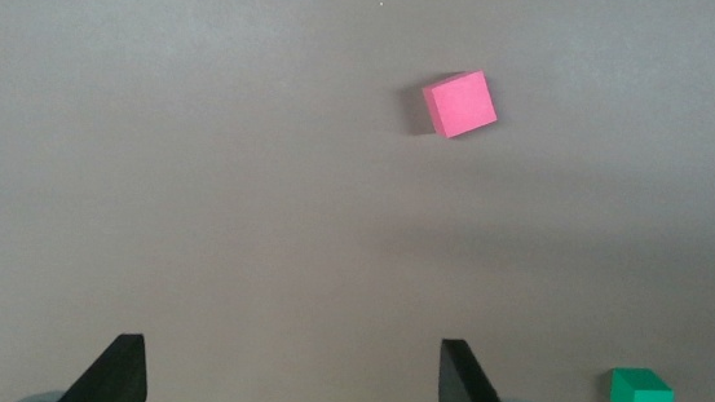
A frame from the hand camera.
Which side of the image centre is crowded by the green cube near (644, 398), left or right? Right.
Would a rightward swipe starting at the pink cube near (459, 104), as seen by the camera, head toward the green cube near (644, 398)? Yes.
